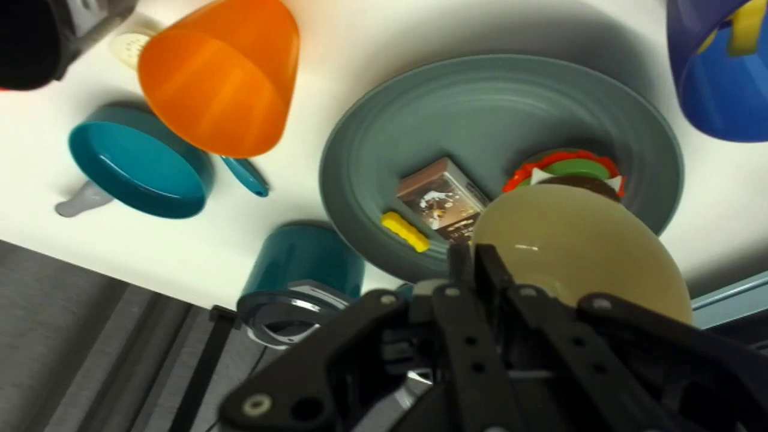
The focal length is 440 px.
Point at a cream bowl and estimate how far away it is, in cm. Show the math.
Position in the image: (588, 245)
Edge pixels: (474, 227), (677, 266)
Apparent span = √((677 − 474)² + (266 − 227)²) = 207 px
Physical span ≈ 8.0 cm
Distance from the camera = focal length × physical span / apparent span = 440 × 8.0 / 207 = 17.0 cm
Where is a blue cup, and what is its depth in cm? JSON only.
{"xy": [726, 108], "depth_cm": 21.2}
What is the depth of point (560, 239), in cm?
18.7
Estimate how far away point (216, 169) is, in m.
0.392
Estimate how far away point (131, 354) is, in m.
0.923
